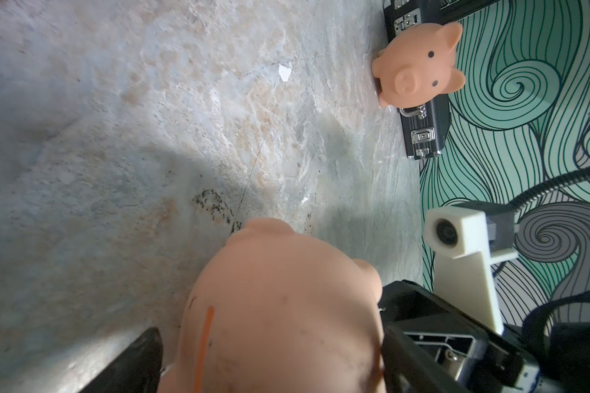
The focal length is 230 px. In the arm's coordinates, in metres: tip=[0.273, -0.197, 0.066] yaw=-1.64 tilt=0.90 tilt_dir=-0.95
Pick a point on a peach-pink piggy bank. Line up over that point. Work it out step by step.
Peach-pink piggy bank: at (413, 68)
Going straight down, the gripper lands at: (268, 335)
Error right in the image ~ 0.303 m
Error up in the image ~ 0.251 m
Image right, in the arm's axes = (cos(yaw), sin(yaw)) = (cos(-1.64), sin(-1.64)) = (-0.069, -0.998)
Image up, in the arm's axes = (-sin(yaw), cos(yaw)) = (0.998, -0.069)
Move = error right * image right + error up * image up = 0.303 * (-0.069, -0.998) + 0.251 * (0.998, -0.069) = (0.230, -0.320) m
Target = tip + move = (0.273, -0.197) + (0.230, -0.320) = (0.503, -0.517) m
Length of the move = sqrt(0.230**2 + (-0.320)**2) = 0.394 m
Already lined up (within 0.02 m)? 0.394 >= 0.02, so no
